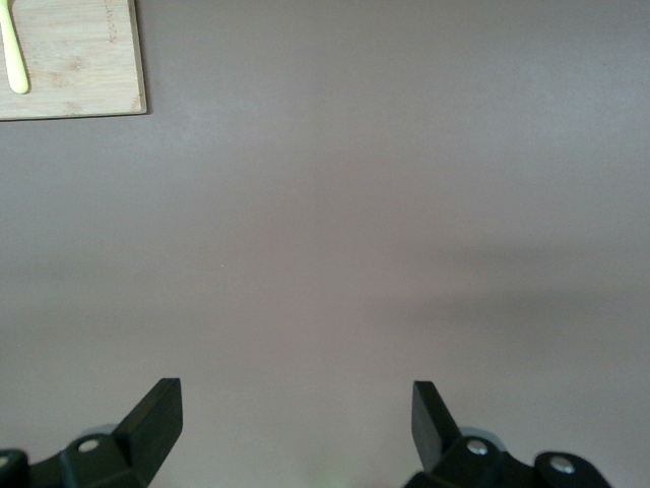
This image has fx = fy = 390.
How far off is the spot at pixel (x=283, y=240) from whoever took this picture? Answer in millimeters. 575 millimeters
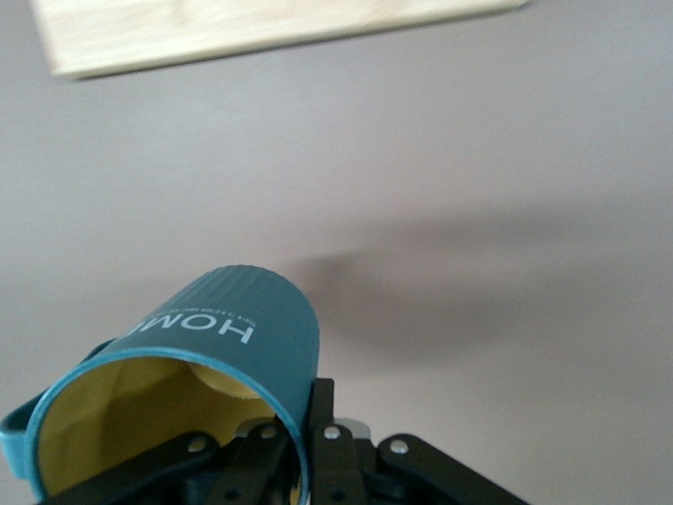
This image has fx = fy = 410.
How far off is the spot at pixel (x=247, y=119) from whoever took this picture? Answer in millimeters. 303 millimeters
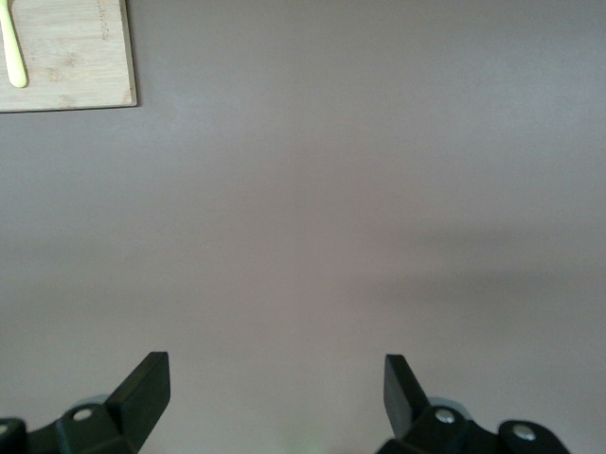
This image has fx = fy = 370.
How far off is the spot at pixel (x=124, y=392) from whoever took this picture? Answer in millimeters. 115 millimeters
